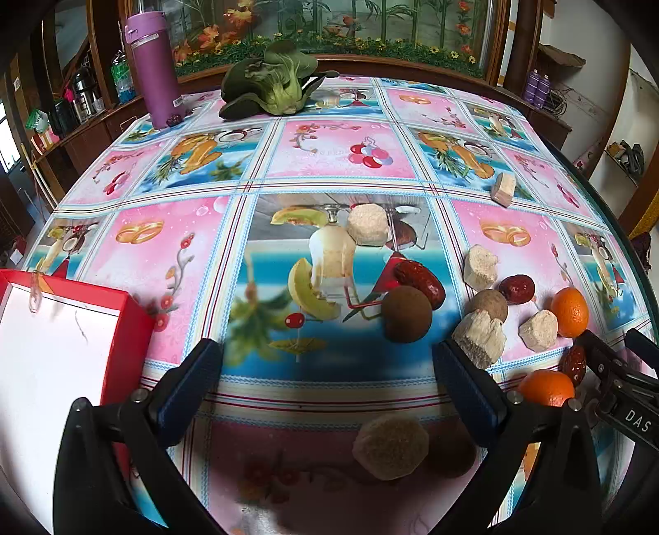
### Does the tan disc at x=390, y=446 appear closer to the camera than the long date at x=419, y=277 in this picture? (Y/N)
Y

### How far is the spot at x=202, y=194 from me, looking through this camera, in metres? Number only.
0.177

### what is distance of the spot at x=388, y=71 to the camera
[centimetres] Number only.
82.9

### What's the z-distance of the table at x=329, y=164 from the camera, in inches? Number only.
7.8

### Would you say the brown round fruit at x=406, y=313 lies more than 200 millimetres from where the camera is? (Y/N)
N

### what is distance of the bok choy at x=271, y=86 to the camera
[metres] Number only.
0.231

